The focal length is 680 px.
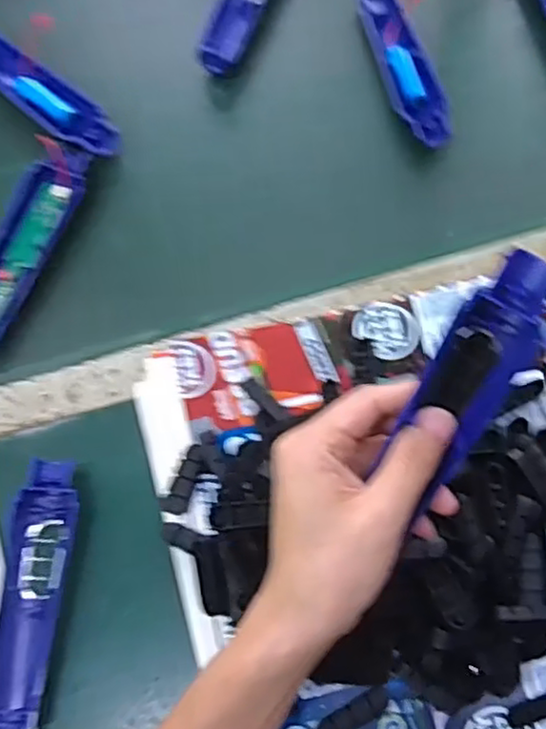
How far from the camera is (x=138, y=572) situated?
0.486m

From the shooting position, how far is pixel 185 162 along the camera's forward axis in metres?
0.613

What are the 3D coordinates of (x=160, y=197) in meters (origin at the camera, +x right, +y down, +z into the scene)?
(-0.082, -0.125, 0.597)

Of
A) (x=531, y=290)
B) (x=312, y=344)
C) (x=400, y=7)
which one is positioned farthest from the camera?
(x=400, y=7)

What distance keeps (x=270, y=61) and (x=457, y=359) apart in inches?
16.90

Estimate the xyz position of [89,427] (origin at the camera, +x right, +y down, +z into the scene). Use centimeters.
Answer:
(-12.2, 4.8, 49.8)

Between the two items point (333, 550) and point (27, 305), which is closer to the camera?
point (333, 550)

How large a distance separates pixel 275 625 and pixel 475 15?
22.68 inches

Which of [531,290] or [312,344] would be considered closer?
[531,290]

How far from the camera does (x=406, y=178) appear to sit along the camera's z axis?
0.594 m

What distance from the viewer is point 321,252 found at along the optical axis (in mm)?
600

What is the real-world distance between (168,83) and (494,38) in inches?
11.30

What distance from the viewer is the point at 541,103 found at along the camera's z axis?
60.9 centimetres

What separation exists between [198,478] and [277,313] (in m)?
0.140

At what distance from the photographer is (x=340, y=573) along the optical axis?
0.290 metres

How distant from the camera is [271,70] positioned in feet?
2.116

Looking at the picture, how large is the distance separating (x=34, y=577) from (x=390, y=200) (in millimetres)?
398

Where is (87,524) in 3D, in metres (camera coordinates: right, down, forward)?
(-0.123, 0.113, 0.484)

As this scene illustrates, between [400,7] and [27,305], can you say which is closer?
[27,305]

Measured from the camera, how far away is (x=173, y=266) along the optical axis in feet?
1.934

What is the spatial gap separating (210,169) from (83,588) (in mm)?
347

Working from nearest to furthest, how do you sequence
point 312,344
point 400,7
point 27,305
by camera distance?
1. point 312,344
2. point 27,305
3. point 400,7

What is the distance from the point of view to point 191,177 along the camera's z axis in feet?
1.995
